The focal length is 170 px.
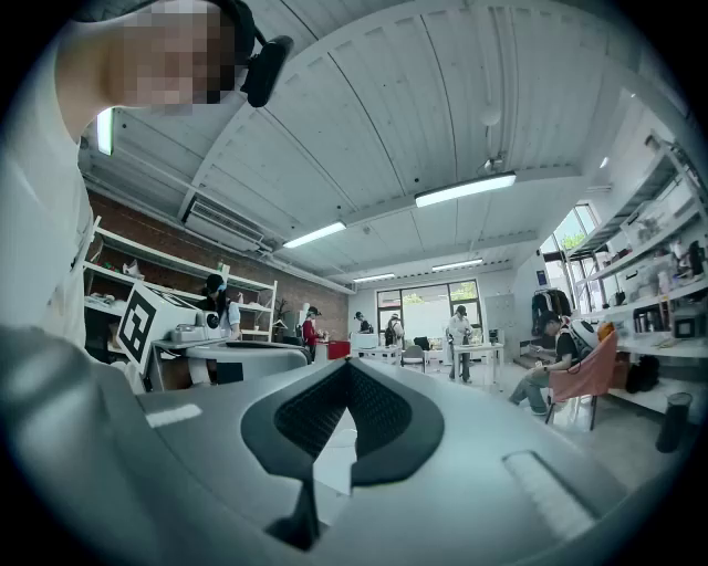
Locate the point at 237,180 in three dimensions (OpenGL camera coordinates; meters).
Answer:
(-1.530, 1.314, -1.817)

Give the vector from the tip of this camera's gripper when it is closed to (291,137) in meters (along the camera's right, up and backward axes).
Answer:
(-0.601, 1.496, -1.261)

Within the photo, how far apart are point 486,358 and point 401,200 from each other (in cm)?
472.7

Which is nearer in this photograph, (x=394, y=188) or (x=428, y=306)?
(x=394, y=188)

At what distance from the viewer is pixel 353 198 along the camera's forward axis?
228.4cm

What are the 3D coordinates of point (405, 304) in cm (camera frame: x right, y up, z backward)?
(195.8, -95.2, -581.4)

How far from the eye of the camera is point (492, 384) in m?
2.20

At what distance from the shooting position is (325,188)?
210.2 cm

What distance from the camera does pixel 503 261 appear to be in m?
4.25

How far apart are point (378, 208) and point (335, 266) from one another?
2.52 metres

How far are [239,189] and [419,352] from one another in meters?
4.33

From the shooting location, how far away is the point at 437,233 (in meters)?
3.09

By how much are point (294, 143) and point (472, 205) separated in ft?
8.74

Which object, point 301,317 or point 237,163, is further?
point 301,317

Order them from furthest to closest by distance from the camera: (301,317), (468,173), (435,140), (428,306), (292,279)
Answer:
(428,306) > (292,279) > (301,317) > (468,173) > (435,140)

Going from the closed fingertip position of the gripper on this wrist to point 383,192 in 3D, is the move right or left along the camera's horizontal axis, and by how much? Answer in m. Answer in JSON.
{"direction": "right", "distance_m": 0.459}

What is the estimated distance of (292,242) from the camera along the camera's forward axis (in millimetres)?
2703

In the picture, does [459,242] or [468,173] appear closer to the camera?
[468,173]

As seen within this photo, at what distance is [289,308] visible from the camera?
4.14 m

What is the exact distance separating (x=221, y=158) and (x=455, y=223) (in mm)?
3722

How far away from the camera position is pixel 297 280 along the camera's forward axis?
4.53 m

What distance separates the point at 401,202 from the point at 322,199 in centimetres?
112.3

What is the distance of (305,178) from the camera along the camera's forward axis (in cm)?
192.1

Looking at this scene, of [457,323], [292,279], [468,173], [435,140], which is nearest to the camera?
[435,140]

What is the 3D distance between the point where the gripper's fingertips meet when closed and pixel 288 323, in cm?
405.3

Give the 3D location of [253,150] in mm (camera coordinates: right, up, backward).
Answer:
(-1084, 1425, -1451)

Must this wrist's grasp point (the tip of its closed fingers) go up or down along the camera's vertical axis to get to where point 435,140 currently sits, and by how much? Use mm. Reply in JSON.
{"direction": "up", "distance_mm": 1487}
